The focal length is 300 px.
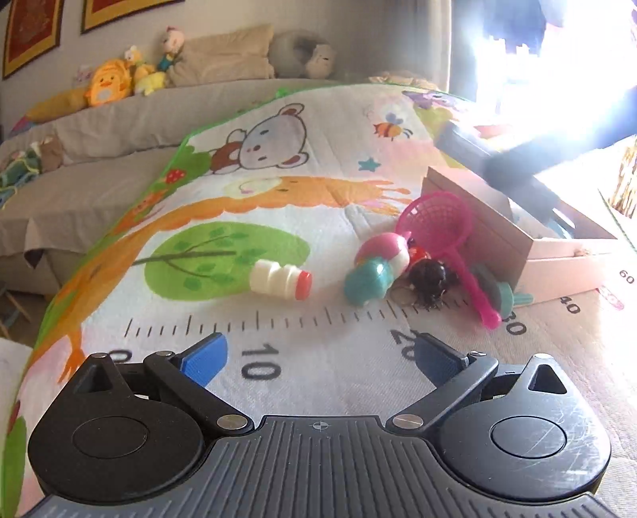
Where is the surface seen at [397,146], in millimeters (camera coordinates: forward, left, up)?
(568, -163, 239)

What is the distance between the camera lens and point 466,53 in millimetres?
907

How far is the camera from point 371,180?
0.520 metres

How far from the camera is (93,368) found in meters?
0.069

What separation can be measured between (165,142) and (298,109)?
0.800m

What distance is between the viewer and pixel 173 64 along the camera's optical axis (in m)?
1.024

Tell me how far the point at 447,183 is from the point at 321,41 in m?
1.237

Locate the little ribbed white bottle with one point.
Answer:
(280, 279)

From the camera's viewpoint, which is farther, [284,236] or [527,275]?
[284,236]

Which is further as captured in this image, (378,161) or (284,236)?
(378,161)

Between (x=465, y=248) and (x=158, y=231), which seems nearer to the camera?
(x=465, y=248)

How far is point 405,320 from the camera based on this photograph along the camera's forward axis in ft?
0.698

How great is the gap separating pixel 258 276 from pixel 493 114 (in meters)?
0.684

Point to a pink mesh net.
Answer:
(438, 222)

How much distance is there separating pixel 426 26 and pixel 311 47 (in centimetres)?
58.5

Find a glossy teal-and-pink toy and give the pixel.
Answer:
(376, 267)

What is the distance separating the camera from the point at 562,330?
0.196 metres

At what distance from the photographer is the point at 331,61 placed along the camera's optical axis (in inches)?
44.36

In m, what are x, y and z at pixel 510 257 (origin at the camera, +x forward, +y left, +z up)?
(0.212, -0.160, 0.004)

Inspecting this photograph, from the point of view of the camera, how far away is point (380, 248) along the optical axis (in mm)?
214
